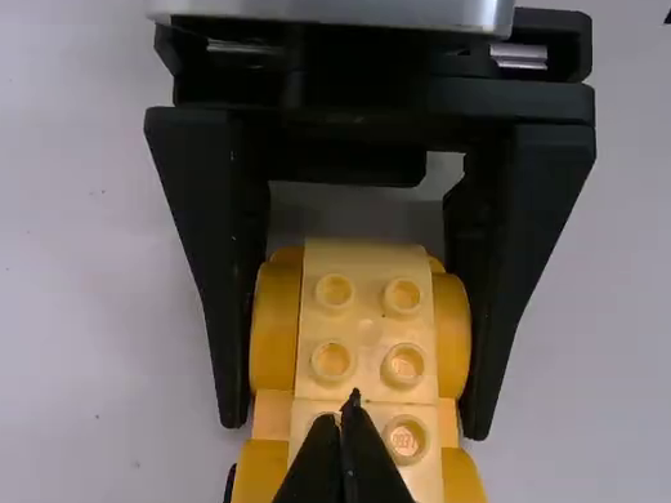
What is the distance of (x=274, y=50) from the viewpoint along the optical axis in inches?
4.29

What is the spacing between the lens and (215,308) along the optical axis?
117 millimetres

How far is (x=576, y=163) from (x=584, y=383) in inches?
3.23

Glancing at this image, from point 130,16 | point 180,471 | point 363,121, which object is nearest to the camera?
point 363,121

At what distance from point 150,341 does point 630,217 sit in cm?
17.4

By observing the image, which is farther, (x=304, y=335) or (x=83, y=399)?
(x=83, y=399)

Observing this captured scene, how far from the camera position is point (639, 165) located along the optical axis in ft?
0.65

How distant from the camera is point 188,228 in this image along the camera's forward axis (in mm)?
110

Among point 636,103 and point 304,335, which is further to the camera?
point 636,103

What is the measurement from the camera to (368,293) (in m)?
0.12

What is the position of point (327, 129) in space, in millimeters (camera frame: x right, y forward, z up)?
(-2, 120, 29)

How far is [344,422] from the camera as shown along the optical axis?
0.09 meters

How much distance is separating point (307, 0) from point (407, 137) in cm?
6.3

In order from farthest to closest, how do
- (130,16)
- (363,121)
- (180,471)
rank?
(130,16) > (180,471) > (363,121)

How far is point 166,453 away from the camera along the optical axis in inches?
5.33

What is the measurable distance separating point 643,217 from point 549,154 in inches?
4.30

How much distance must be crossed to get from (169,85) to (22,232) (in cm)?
7.7

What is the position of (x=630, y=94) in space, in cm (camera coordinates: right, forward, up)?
(12.9, 21.7, 6.8)

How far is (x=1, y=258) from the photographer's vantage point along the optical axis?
0.16m

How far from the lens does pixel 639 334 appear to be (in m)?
0.16

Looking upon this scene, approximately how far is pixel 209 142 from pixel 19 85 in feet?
0.43

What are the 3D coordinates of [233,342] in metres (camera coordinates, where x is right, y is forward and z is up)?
(-0.024, 0.120, -0.022)

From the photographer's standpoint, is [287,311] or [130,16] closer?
[287,311]
